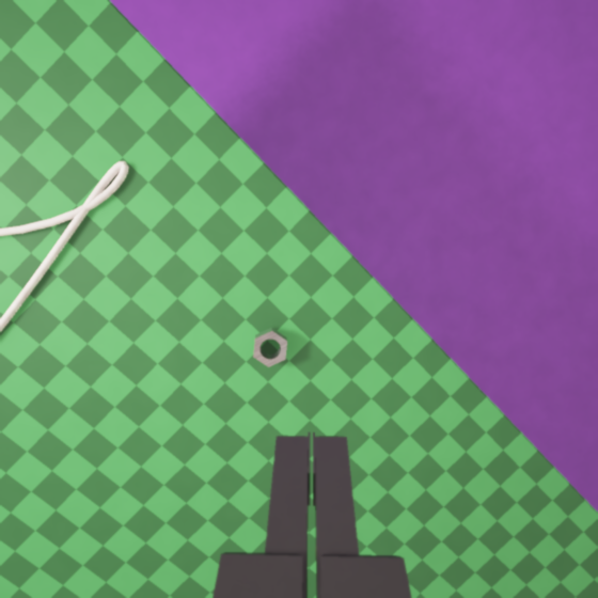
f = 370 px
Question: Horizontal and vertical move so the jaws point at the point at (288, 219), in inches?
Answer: 0.9 inches to the left; 0.0 inches up

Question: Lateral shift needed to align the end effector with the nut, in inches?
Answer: 1.3 inches to the left

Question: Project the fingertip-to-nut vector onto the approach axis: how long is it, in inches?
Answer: 7.9 inches

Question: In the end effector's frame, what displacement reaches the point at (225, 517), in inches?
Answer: 3.5 inches to the left; 11.6 inches down; 5.4 inches forward

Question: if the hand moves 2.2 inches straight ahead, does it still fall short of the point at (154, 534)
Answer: yes

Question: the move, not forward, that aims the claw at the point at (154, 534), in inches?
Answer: 6.5 inches to the left; 12.0 inches down

